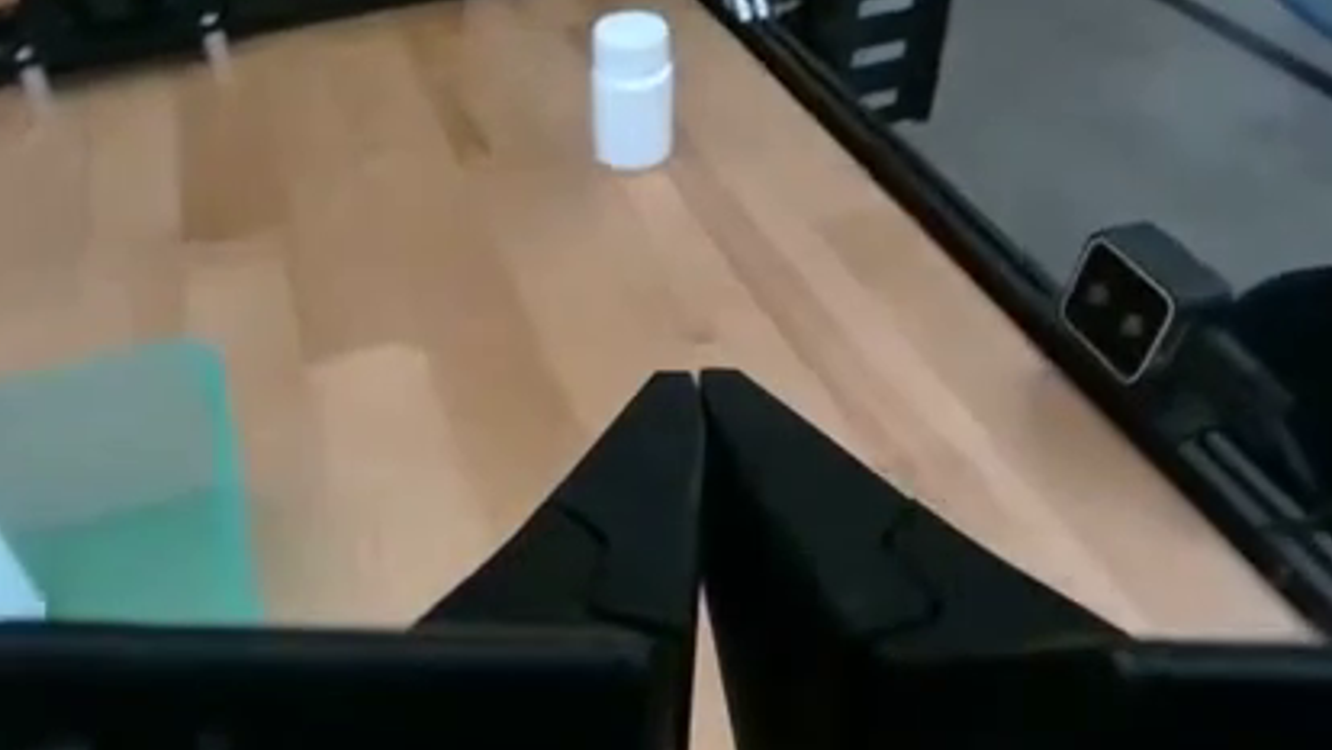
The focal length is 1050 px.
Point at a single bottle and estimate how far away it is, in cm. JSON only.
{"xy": [632, 91], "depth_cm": 49.7}
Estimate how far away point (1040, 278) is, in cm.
44.4
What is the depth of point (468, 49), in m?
0.631
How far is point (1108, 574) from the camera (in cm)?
34.1
